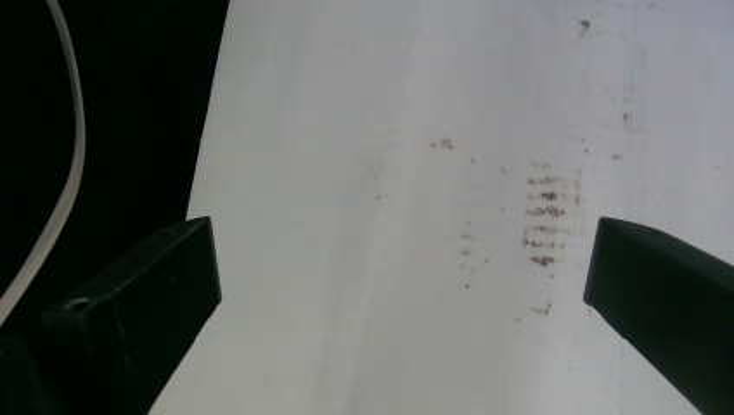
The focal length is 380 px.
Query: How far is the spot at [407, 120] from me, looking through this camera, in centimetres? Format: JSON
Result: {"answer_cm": 25.9}
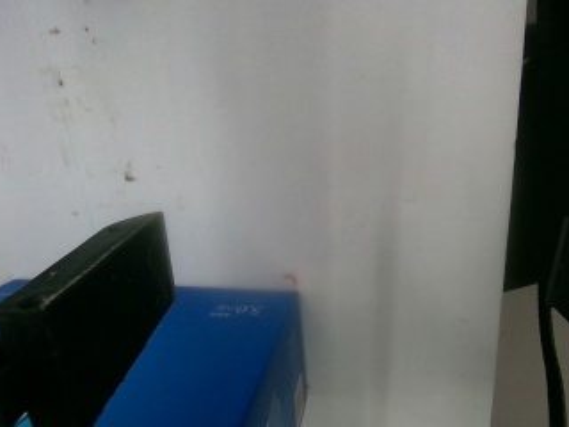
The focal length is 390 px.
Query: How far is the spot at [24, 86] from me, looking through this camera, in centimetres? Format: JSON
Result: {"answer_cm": 28.4}
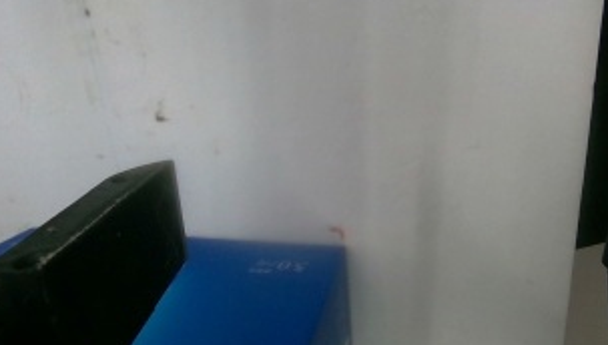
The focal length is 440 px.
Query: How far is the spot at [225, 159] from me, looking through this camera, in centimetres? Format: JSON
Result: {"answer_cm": 28.8}
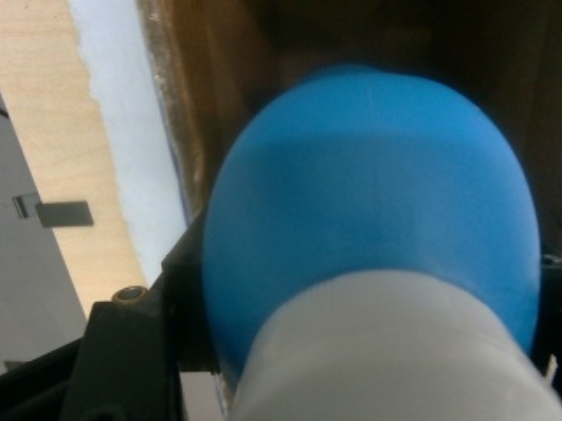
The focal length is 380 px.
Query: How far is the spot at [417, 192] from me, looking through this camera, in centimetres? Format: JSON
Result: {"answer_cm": 6.4}
